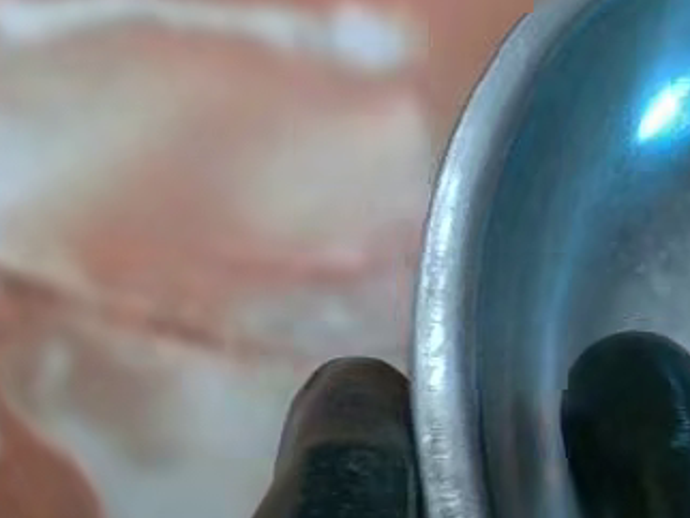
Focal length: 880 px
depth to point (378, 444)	3 inches
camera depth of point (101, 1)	7 inches
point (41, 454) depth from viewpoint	5 inches
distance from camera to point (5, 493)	5 inches
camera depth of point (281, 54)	7 inches
